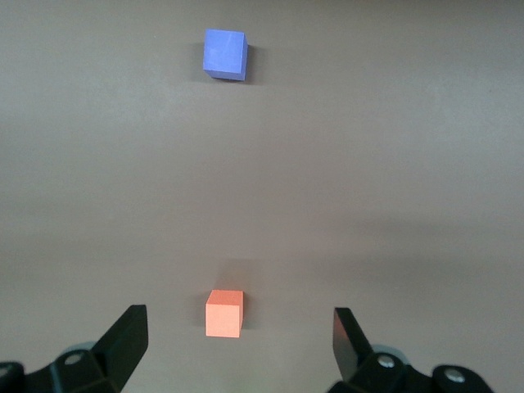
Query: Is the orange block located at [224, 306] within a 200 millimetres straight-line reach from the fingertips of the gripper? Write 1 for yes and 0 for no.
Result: 0
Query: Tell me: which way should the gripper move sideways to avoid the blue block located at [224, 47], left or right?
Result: Right
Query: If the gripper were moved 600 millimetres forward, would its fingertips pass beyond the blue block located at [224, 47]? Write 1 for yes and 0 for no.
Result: 1
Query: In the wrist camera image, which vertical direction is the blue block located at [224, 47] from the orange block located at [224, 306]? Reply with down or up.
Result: Up
